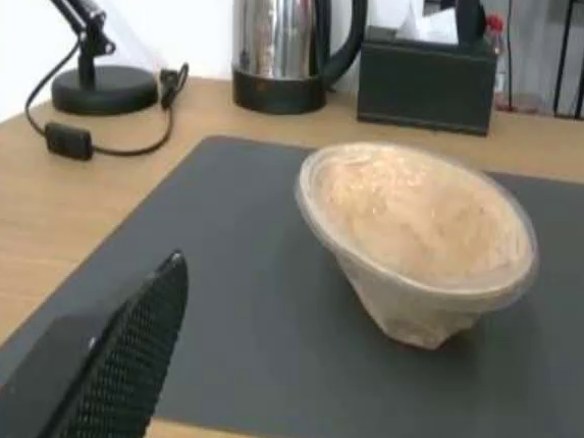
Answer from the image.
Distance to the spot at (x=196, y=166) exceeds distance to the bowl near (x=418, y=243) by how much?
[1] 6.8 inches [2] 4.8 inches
1

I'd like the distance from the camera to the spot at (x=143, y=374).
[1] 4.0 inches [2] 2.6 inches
1

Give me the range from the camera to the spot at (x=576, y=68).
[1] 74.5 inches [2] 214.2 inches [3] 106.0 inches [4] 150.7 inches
3

